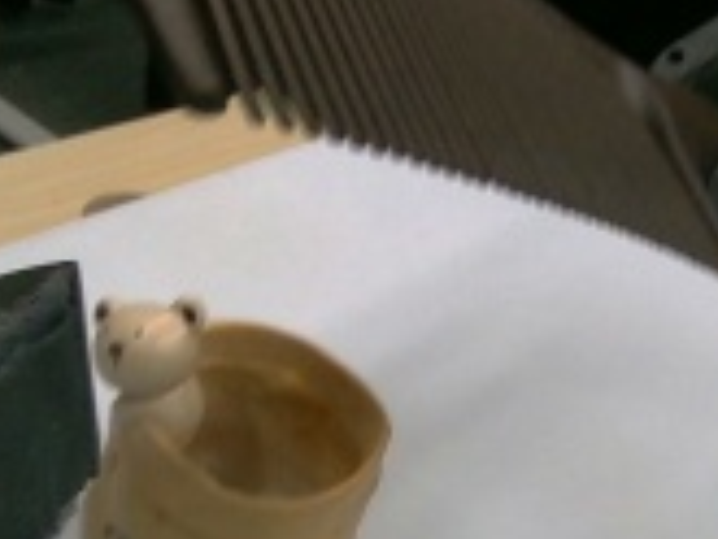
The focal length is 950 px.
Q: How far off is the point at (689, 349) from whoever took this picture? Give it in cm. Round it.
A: Approximately 48 cm.
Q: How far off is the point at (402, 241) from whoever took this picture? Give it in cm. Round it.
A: Approximately 51 cm.
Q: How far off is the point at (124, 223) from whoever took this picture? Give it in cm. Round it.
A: Approximately 47 cm.
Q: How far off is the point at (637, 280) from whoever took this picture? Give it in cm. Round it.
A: Approximately 53 cm.
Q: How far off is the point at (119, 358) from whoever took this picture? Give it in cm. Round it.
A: Approximately 25 cm.
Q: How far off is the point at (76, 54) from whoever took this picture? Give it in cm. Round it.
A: Approximately 216 cm.
